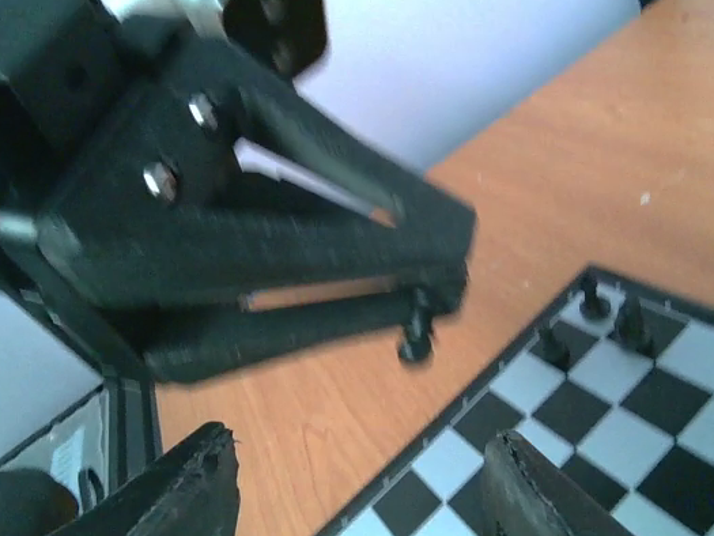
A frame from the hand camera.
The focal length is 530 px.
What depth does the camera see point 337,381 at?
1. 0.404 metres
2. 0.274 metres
1.
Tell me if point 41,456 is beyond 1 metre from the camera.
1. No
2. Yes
1.
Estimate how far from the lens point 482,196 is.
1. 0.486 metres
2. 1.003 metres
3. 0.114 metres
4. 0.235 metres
1.
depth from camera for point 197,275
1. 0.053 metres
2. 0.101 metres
2.
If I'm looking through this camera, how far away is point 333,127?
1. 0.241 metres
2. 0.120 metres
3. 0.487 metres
2.
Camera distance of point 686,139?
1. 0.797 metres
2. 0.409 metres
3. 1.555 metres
2.
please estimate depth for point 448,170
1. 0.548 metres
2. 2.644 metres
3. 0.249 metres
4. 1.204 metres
1.
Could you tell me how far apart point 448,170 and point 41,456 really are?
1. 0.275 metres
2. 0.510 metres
2.
